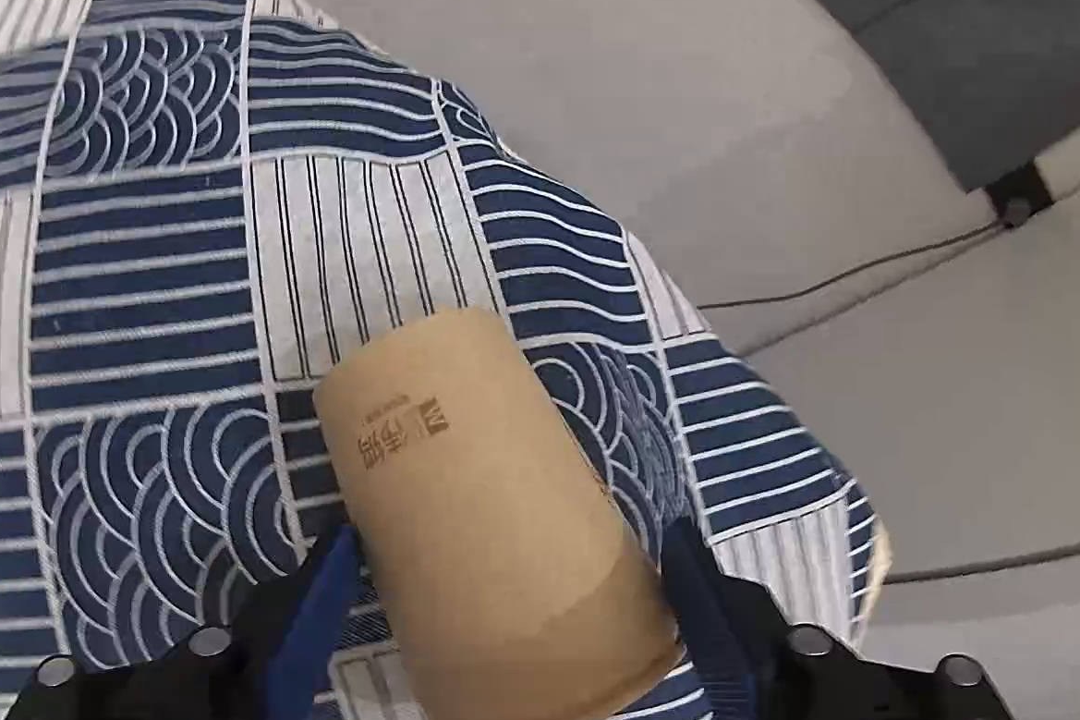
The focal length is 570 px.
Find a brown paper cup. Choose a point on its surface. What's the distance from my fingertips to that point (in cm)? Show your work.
Where the fingertips would meet: pixel (506, 542), depth ~ 12.9 cm
Brown paper cup: pixel (522, 600), depth ~ 9.7 cm
Forward = object depth - fingertip depth = 9.7 - 12.9 = -3.2 cm
Right of the fingertips ~ 0.3 cm
Down from the fingertips ~ 0.2 cm
Straight-line distance = sqrt(forward**2 + right**2 + down**2) = sqrt((-3.2)**2 + 0.3**2 + 0.2**2) = 3.2 cm
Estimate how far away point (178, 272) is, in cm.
14.1
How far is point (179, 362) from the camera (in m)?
0.136
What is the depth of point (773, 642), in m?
0.073
